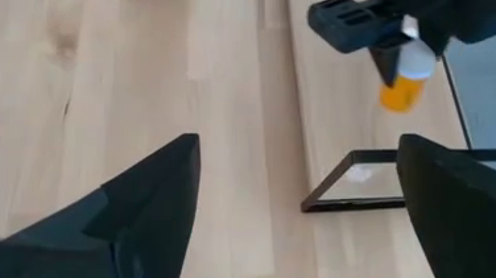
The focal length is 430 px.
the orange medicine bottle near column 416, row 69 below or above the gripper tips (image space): above
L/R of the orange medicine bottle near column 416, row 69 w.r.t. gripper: right
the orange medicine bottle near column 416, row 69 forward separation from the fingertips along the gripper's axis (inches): 10
